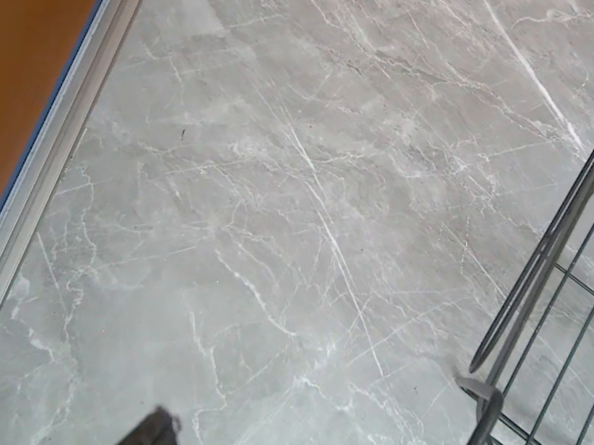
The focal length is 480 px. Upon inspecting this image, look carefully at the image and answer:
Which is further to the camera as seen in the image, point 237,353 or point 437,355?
point 237,353

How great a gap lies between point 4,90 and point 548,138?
0.439 m

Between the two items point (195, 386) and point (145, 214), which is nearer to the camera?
point (195, 386)

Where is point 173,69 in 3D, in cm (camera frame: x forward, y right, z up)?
(42.6, -9.9, 12.1)

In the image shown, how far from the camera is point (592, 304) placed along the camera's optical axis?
0.325m

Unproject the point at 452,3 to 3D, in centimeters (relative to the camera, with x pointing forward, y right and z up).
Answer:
(39.6, 13.7, 18.2)

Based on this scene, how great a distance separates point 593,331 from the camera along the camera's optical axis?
0.322m

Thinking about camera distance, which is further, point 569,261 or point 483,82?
point 483,82

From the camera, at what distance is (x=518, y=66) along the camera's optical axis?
0.372 meters

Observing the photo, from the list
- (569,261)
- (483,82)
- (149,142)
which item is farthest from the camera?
(149,142)

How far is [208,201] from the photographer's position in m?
0.396

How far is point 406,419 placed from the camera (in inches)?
13.25

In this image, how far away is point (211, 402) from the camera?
0.365 m

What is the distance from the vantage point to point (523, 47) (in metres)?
0.375

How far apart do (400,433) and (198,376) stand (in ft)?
0.469

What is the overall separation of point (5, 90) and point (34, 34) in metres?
0.050

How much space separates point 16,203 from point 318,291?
0.838 ft

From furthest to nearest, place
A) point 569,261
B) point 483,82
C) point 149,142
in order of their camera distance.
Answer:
point 149,142 → point 483,82 → point 569,261

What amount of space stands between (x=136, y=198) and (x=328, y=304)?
0.167m

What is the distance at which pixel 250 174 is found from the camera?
1.294 feet

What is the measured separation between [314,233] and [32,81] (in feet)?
0.911

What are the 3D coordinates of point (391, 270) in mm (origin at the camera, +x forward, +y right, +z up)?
(358, 71, -33)

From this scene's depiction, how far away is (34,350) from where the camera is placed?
395 mm
